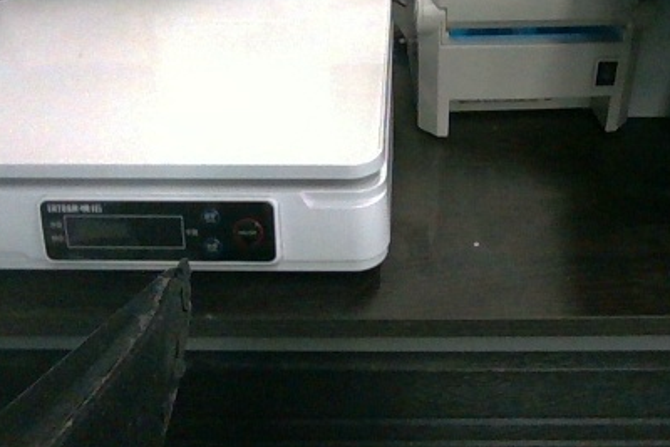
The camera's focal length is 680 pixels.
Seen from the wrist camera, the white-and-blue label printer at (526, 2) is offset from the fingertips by 81 millimeters to the right.
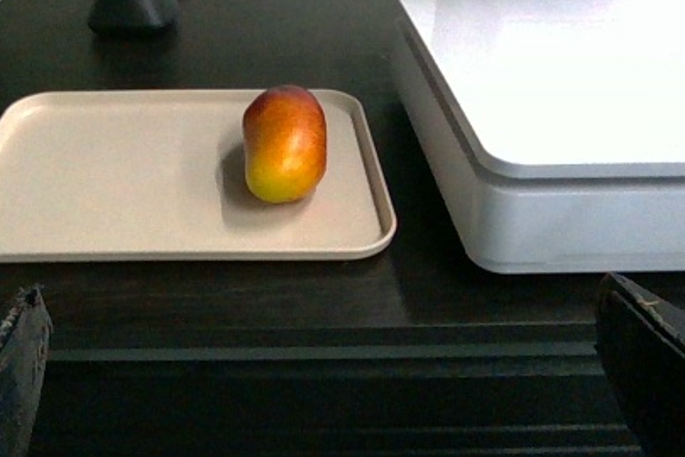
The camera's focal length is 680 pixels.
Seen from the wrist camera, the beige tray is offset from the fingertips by 130 millimeters to the left.
